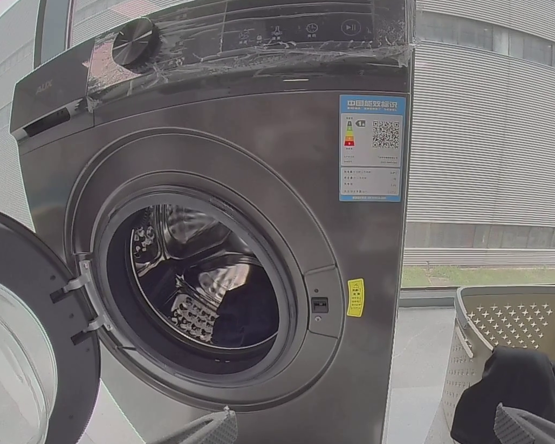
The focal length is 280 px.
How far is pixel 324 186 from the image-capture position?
0.30 m

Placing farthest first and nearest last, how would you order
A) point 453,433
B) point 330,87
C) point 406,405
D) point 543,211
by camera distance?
point 543,211, point 406,405, point 453,433, point 330,87

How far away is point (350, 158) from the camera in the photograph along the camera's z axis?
0.934 ft

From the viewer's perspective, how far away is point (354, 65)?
0.26 meters

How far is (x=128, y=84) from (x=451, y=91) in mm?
1026

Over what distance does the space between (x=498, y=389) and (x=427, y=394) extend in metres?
0.39

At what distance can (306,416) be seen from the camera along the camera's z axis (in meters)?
0.41

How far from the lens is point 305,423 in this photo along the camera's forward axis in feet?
1.37

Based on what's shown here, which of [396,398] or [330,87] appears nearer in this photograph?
[330,87]

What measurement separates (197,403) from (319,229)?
0.41 metres

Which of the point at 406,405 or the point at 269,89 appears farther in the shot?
the point at 406,405

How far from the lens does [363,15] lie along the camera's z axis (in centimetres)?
24.2

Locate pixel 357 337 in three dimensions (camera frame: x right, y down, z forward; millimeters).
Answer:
(103, 154, 342)

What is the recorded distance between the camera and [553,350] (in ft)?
1.51

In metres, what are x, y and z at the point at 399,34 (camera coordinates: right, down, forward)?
(0.105, -0.188, 0.235)

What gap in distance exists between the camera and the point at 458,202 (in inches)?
38.38

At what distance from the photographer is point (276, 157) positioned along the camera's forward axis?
305 millimetres

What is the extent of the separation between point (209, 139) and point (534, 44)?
129.4 centimetres

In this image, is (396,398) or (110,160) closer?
(110,160)

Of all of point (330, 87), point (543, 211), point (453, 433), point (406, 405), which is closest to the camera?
point (330, 87)

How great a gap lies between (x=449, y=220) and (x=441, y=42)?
0.70 meters

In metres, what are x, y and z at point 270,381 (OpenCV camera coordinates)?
(-0.022, 0.251, 0.411)

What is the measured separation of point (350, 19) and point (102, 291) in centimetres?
50.3
